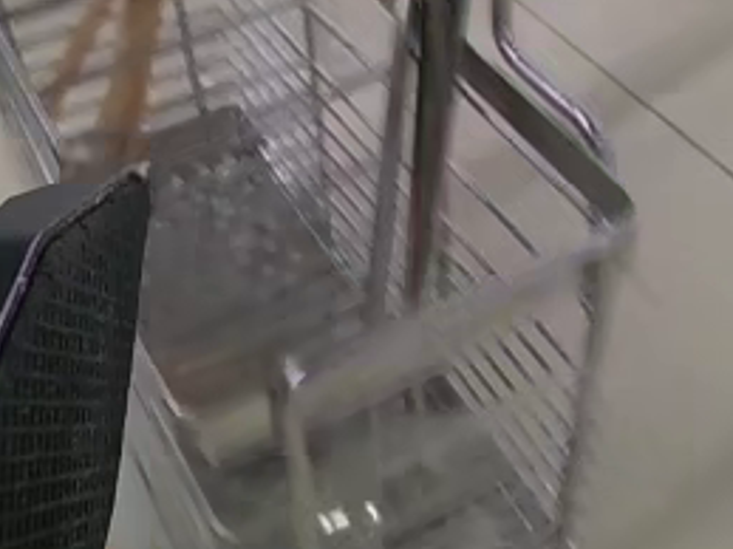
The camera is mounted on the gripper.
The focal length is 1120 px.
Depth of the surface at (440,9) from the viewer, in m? roughly 0.202 m
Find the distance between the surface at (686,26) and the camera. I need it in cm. roughly 47.2 cm
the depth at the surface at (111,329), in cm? roughly 8.8 cm
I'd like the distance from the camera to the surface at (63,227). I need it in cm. roughly 8.1 cm
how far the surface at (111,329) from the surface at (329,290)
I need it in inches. roughly 10.2 in
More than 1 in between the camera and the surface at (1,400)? yes
